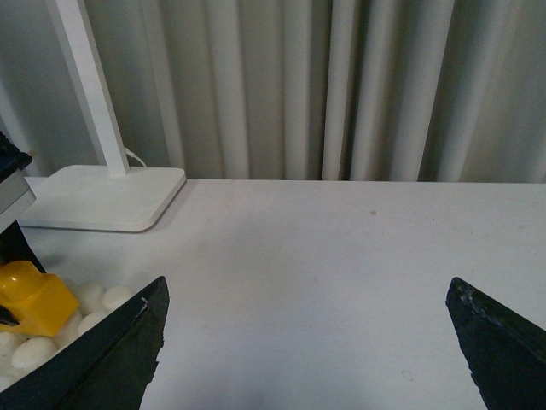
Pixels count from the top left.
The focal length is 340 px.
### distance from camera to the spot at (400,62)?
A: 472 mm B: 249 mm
A

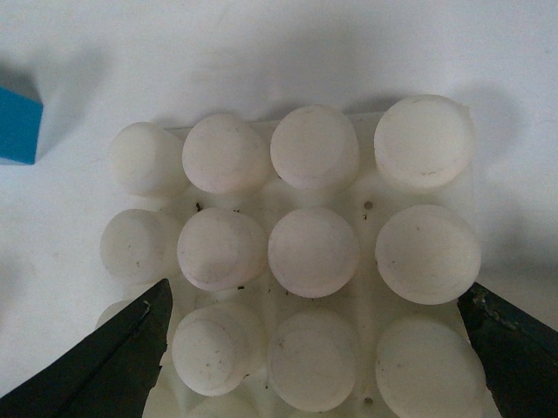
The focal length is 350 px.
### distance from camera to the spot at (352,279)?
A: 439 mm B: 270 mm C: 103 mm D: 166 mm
C

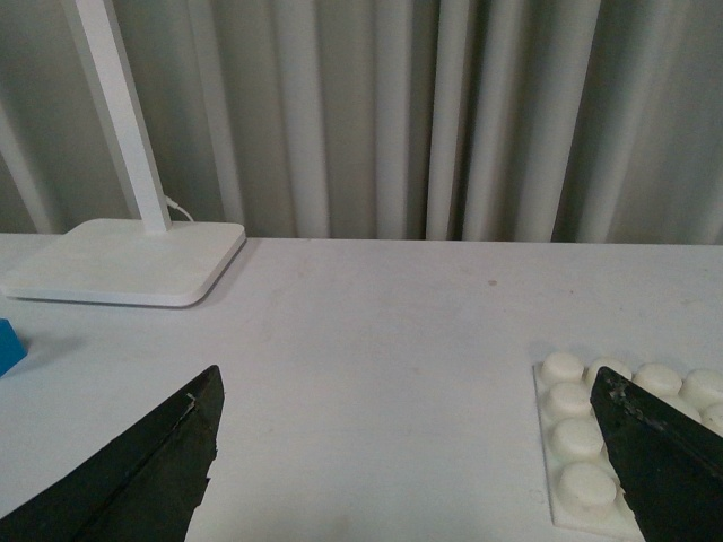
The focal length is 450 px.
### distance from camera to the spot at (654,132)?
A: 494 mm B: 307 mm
A

